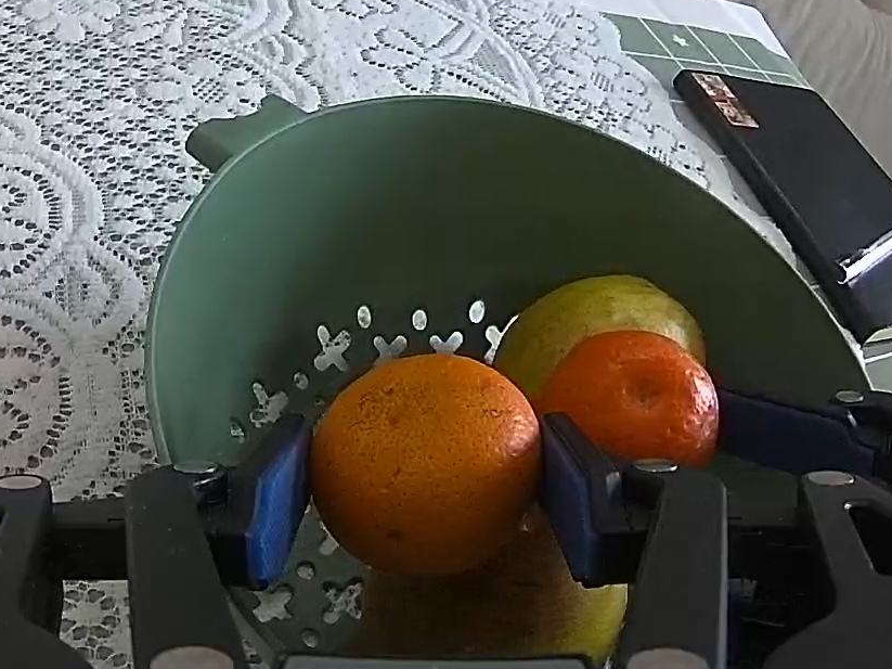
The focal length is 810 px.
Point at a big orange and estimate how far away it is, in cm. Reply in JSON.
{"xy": [425, 467], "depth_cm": 12.7}
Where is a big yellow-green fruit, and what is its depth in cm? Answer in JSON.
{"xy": [576, 311], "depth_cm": 23.2}
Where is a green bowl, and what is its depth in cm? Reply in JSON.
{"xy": [347, 237], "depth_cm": 23.8}
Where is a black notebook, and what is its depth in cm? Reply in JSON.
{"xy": [864, 237], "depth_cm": 40.7}
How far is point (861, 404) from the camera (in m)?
0.166
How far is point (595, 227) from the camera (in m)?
0.259
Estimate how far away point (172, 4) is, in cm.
37.6
